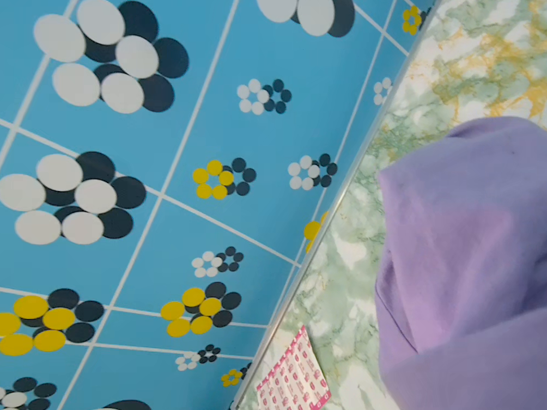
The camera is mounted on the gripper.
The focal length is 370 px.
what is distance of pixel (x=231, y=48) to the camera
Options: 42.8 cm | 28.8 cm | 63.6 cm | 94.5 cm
42.8 cm
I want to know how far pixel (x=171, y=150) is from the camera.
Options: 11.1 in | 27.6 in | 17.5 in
17.5 in
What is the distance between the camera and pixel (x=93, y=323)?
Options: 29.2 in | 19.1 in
19.1 in
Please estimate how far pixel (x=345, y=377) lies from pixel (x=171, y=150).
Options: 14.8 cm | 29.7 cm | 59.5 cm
29.7 cm
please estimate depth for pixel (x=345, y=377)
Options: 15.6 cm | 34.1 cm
34.1 cm
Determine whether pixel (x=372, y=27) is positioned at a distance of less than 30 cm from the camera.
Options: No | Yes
No
